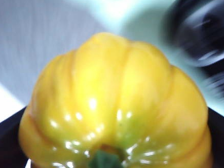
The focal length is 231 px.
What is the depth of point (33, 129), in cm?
8.3
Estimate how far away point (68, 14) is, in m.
0.215
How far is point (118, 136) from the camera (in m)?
0.074
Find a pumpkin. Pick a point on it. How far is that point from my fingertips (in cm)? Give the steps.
Where the fingertips would meet: at (116, 107), depth ≈ 12.3 cm
Pumpkin: at (115, 109), depth ≈ 7.5 cm
Forward = object depth − fingertip depth = 7.5 − 12.3 = -4.8 cm
Right of the fingertips ≈ -0.1 cm
Down from the fingertips ≈ -1.1 cm
Total distance = √(forward² + right² + down²) = √((-4.8)² + (-0.1)² + (-1.1)²) = 4.9 cm
